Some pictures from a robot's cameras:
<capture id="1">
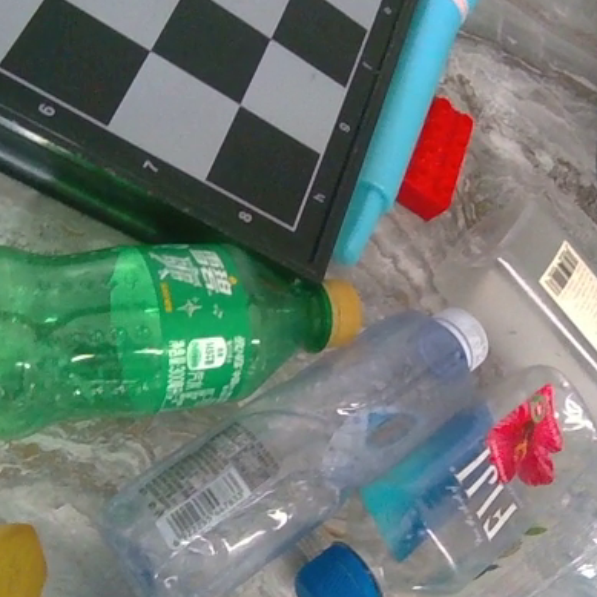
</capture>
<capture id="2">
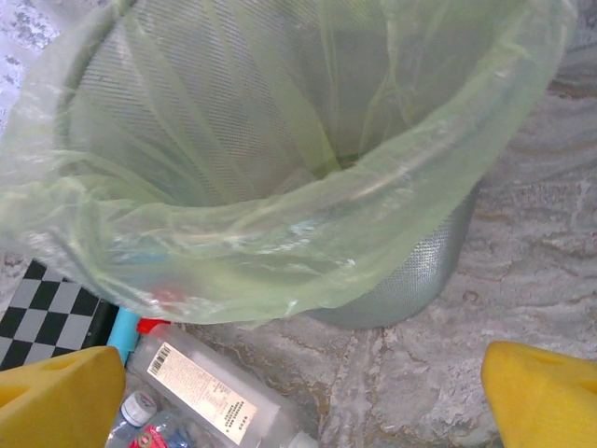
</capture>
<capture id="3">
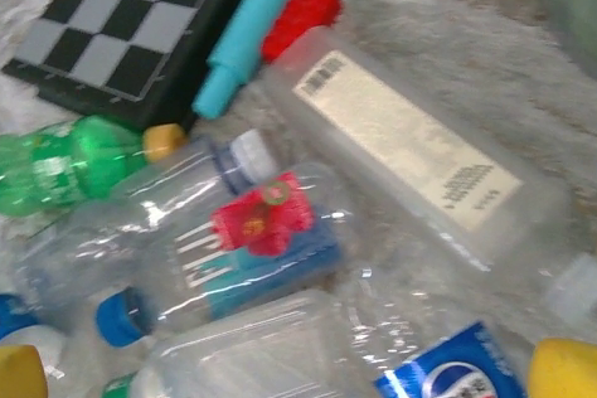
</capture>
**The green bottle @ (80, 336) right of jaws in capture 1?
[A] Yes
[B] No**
B

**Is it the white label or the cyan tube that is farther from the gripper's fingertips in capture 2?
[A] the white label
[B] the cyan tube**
B

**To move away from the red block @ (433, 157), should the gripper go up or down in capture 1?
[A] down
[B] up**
A

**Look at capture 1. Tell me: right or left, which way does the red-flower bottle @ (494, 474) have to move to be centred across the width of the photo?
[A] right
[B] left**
B

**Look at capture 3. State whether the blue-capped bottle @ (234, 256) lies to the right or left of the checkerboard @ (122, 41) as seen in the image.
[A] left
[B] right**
B

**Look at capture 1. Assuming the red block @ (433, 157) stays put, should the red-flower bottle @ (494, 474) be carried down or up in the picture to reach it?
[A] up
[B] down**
A

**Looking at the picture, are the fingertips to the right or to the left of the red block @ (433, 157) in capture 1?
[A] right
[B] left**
B

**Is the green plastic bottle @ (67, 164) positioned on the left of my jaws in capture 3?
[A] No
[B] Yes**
B

